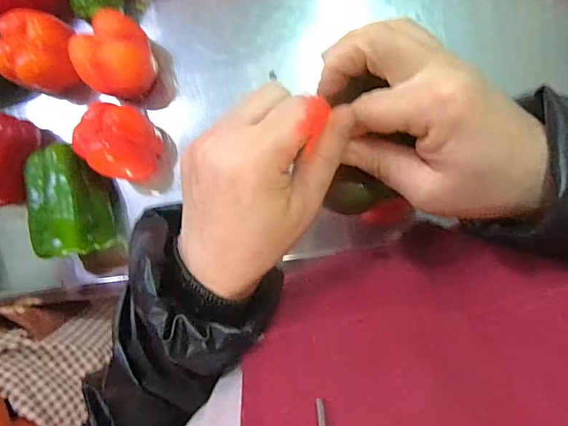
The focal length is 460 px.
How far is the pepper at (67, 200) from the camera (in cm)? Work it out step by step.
Endpoints: (59, 141), (59, 258)
Real size ≈ 13.2 cm
Apparent size = 258 - 141 = 117 px
Depth = focal length * real size / apparent size = 460 * 13.2 / 117 = 51.9 cm
